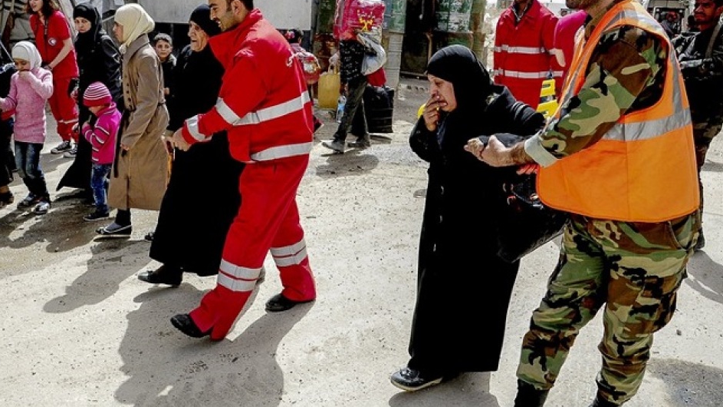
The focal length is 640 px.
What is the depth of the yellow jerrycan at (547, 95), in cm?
515.6
